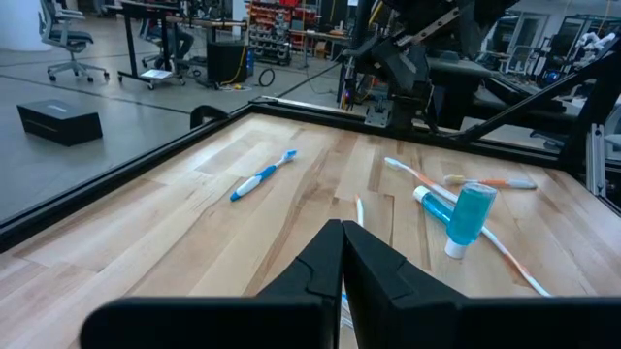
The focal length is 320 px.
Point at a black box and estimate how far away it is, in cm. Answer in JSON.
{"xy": [54, 120], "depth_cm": 185.0}
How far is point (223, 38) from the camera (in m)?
3.419
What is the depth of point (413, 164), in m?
0.439
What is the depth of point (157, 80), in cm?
291.3
